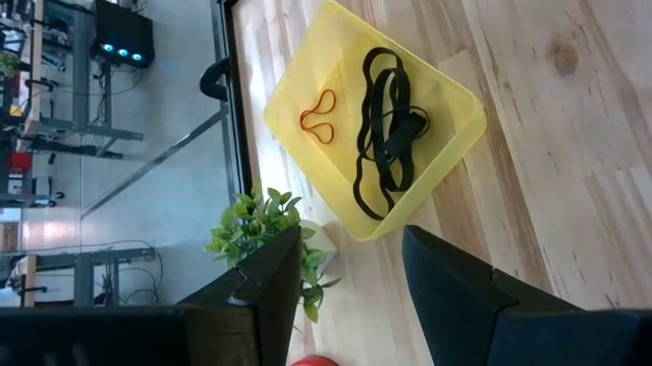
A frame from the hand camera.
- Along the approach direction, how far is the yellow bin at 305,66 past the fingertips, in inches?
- 15.6 inches
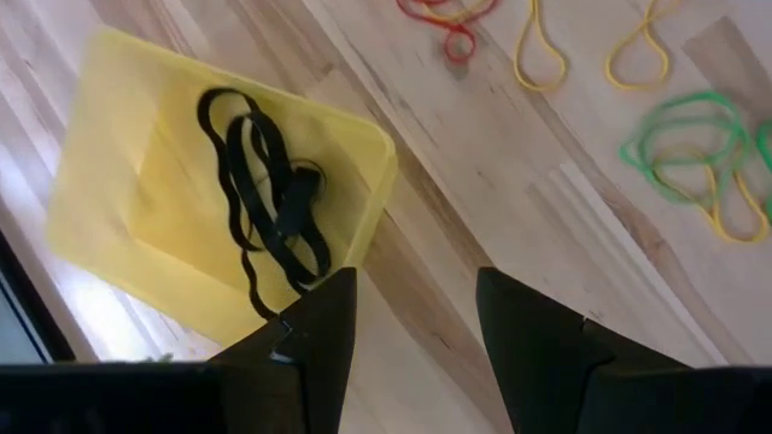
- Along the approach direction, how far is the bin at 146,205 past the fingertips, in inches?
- 10.0 inches
